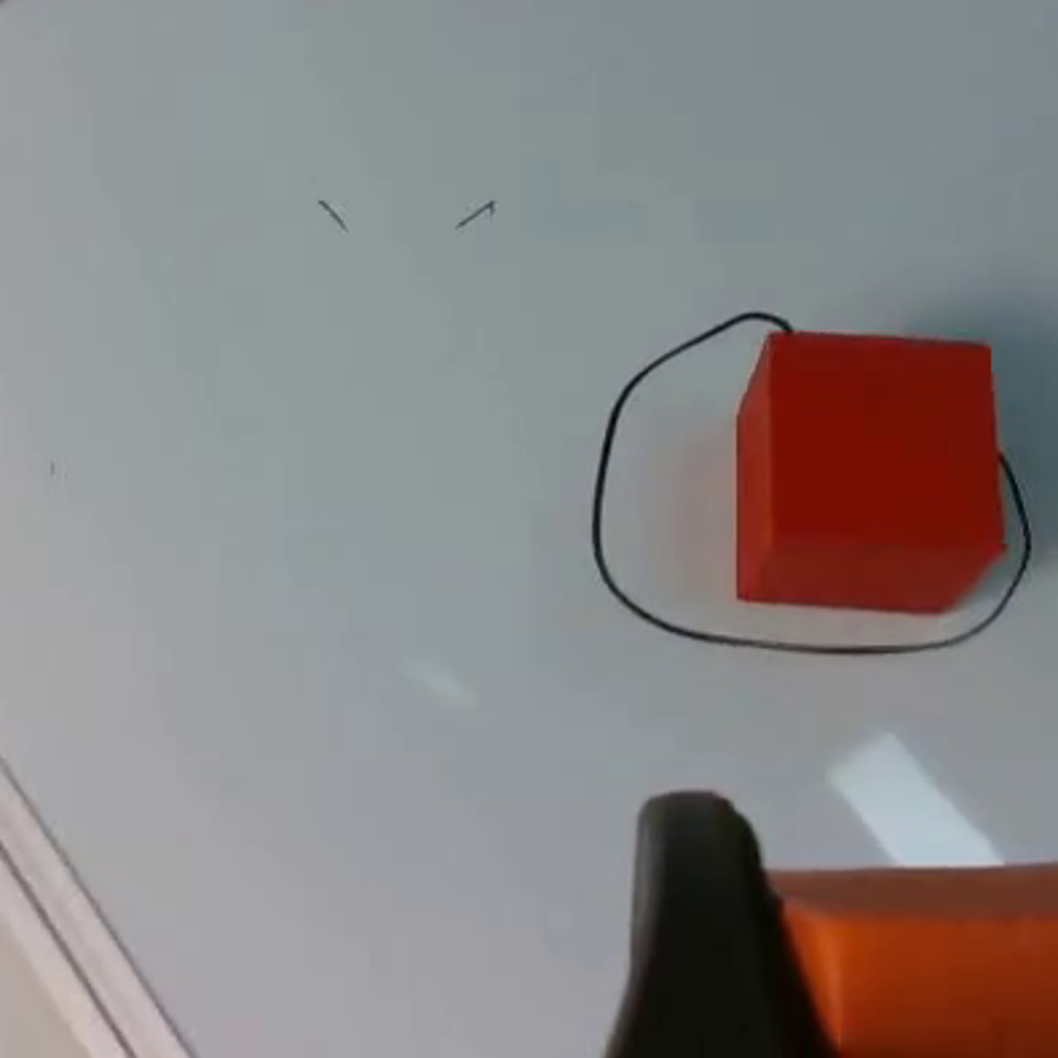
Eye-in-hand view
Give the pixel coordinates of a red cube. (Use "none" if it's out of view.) (x=866, y=470)
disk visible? no
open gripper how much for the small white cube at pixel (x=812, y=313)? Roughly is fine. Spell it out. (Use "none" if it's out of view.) none
